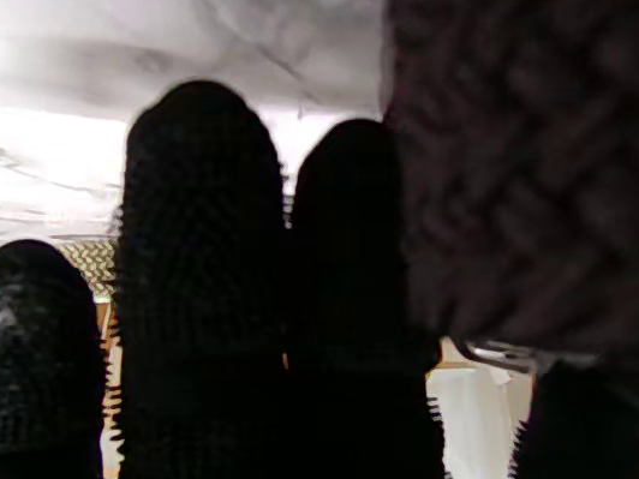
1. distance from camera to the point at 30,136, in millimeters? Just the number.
125
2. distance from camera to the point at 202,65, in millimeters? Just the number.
88
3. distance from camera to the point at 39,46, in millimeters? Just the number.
82
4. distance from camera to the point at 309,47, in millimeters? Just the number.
81
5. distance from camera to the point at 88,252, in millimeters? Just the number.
335
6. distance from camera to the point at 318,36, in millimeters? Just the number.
78
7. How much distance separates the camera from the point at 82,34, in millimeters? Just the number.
78
